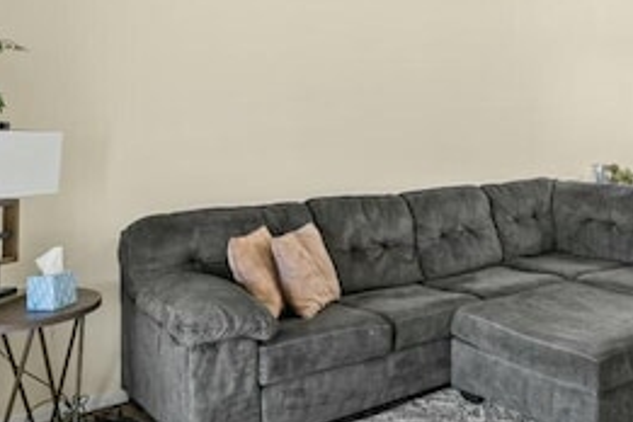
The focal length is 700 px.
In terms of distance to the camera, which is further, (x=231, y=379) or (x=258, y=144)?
(x=258, y=144)

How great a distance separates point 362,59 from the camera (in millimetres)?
4144

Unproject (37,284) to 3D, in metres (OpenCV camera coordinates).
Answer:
(-0.98, 0.25, 3.01)

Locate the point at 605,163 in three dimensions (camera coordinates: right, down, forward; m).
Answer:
(2.29, -0.36, 5.25)

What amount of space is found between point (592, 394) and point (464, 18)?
274 centimetres

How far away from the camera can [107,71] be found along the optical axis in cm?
355

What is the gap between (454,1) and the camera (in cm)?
441

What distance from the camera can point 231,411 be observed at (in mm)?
2900

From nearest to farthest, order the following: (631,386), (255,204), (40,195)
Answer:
(631,386) → (40,195) → (255,204)

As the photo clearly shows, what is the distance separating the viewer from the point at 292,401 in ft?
9.83

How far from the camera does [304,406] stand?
9.92 feet

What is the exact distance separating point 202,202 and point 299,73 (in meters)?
0.86

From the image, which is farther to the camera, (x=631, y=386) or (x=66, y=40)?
(x=66, y=40)

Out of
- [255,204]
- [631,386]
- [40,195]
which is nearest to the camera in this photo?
[631,386]

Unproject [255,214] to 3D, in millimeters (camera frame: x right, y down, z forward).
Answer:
(-260, 6, 3660)

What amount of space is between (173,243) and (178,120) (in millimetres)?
661

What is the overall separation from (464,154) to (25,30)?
2.52 meters

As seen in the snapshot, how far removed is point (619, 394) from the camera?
8.62 ft

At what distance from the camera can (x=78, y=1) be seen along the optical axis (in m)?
3.47

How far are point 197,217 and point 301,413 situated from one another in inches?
41.9

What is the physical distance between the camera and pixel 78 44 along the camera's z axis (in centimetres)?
349

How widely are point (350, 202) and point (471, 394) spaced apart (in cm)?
120

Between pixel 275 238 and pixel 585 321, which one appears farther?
pixel 275 238
